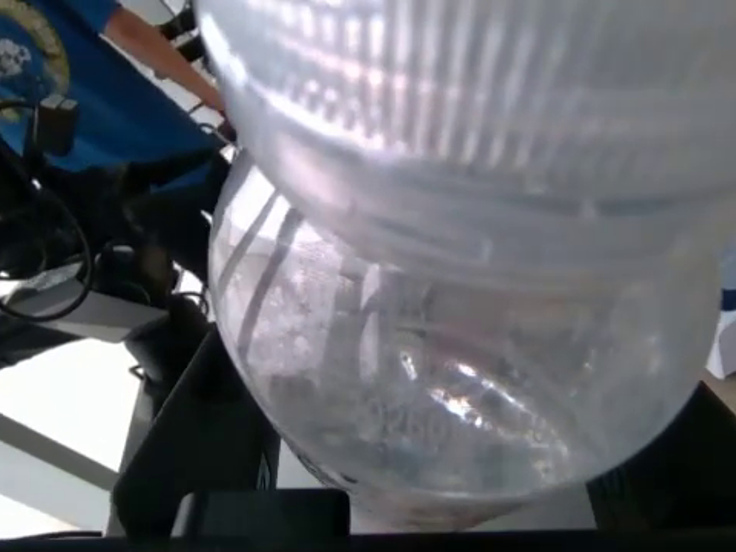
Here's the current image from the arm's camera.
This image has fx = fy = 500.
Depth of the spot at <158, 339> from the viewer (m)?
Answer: about 0.486 m
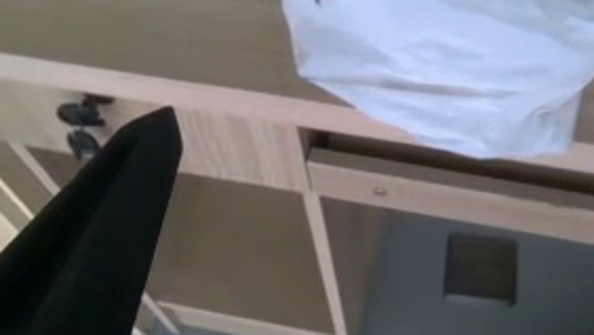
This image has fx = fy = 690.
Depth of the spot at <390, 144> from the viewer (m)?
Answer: about 0.513 m
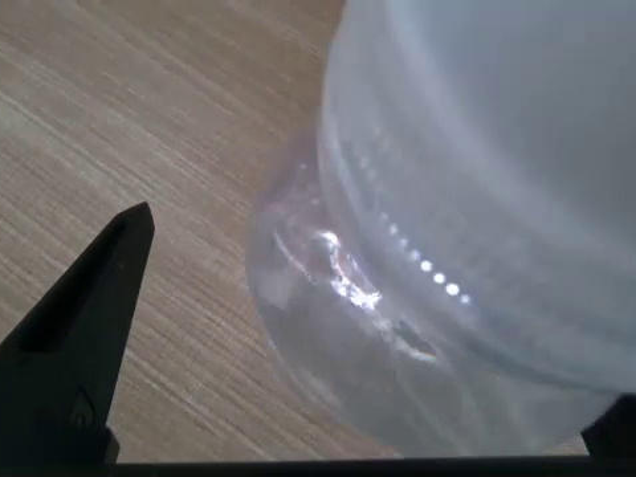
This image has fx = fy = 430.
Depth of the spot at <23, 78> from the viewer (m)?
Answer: about 0.229 m
